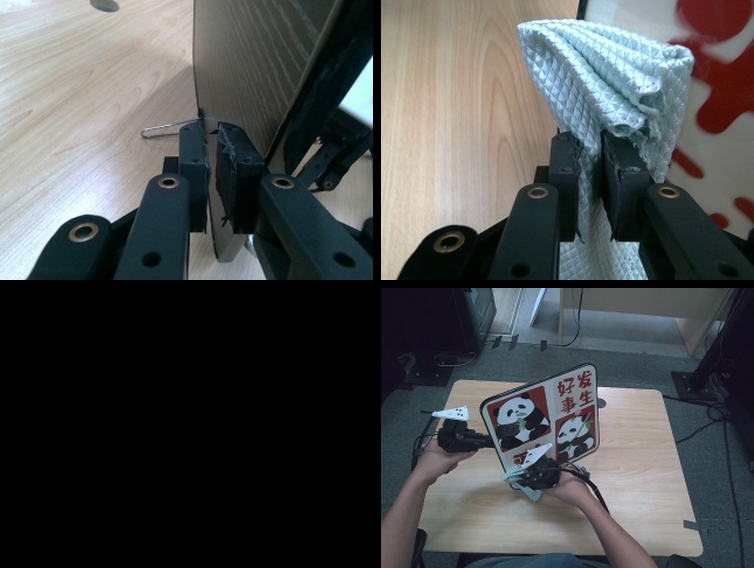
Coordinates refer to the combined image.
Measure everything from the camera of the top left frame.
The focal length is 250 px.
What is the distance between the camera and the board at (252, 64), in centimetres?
About 11.6 cm.
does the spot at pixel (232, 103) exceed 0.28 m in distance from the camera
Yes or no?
no
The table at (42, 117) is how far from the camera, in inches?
10.5 in from the camera.
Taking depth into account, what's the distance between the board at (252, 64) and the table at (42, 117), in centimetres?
Around 23.7 cm, point to point.
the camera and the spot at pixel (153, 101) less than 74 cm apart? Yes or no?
yes
